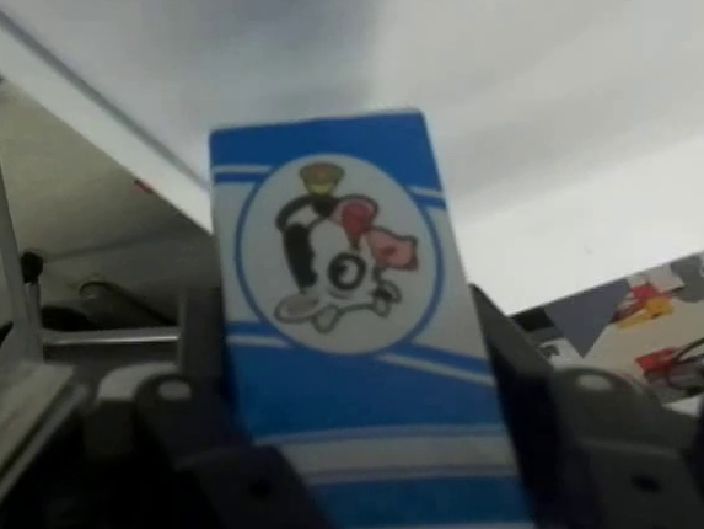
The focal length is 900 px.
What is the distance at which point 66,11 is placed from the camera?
157 millimetres

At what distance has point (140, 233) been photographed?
62.02 inches

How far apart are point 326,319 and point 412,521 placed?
32mm

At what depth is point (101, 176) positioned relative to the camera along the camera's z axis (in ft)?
4.67

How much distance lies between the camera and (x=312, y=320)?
5.51 inches

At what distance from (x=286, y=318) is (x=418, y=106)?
7.6 cm

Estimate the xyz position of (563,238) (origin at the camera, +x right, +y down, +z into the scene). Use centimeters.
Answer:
(5.5, -0.7, 25.8)

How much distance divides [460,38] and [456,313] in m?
0.07

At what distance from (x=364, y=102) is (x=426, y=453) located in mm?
89

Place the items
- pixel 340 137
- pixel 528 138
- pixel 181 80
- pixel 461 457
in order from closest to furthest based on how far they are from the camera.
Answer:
pixel 461 457
pixel 340 137
pixel 181 80
pixel 528 138

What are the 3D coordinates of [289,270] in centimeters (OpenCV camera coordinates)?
(-1.0, 0.1, 14.4)

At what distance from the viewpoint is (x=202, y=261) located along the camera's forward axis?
1.68m

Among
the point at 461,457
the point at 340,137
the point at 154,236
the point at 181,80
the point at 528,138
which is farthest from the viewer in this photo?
the point at 154,236

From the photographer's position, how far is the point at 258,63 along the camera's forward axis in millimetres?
178

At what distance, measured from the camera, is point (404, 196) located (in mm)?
152

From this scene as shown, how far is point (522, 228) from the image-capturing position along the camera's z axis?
0.25 metres

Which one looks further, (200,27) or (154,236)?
(154,236)

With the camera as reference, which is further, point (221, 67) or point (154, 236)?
point (154, 236)

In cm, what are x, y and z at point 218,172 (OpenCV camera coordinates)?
(-2.3, -1.6, 15.2)

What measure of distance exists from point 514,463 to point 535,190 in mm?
116

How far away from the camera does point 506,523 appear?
0.412 ft

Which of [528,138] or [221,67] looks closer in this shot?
[221,67]

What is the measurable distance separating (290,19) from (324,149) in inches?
1.19
